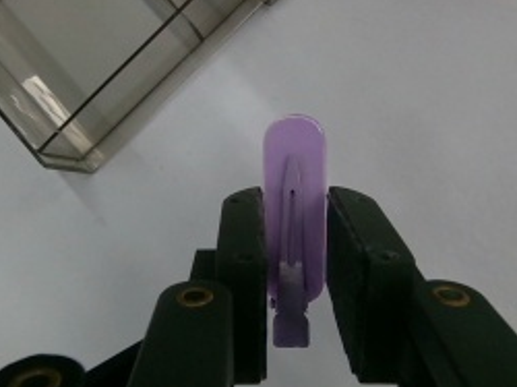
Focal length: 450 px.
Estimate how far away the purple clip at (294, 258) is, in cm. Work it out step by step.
Actual size ≈ 4.5 cm
Endpoints: (294, 116), (294, 346)
Size in pixels = 346 - 116 = 230 px
Depth = focal length * actual size / size in pixels = 450 * 4.5 / 230 = 8.8 cm
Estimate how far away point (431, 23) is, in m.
0.158
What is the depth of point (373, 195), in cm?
15.9
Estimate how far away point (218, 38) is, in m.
0.165
